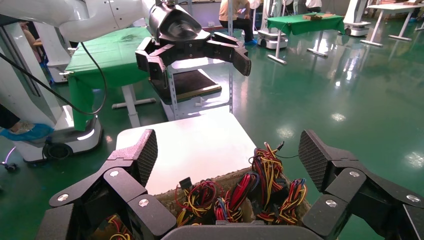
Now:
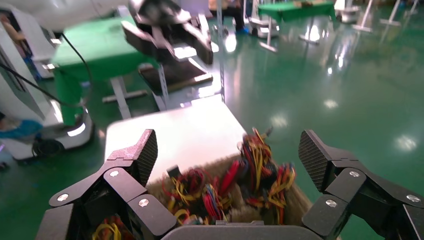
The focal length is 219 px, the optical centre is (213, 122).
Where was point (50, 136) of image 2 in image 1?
[60, 140]
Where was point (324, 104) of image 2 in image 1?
[331, 117]
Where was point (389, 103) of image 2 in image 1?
[399, 119]
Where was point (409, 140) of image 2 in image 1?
[419, 156]
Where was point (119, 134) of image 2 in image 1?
[127, 141]
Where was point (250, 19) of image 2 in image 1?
[259, 31]
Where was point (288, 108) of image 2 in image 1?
[295, 120]
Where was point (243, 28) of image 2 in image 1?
[252, 40]
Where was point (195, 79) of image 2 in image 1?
[204, 89]
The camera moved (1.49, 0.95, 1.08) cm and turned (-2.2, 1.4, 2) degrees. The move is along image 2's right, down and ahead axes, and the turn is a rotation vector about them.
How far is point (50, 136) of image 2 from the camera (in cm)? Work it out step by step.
In image 1: (60, 140)
Lens distortion: small
With the camera's turn undone = (60, 140) rotated by (2.2, -1.4, -2) degrees = (53, 137)
Parallax in x = 53 − 50 = 3 px, too small to triangulate
Depth ≈ 167.6 cm
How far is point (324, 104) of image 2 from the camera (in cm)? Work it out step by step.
In image 1: (331, 117)
Lens distortion: small
With the camera's turn undone = (331, 117) rotated by (2.2, -1.4, -2) degrees = (324, 105)
Parallax in y = 105 − 104 = 1 px, too small to triangulate
Depth ≈ 226.0 cm
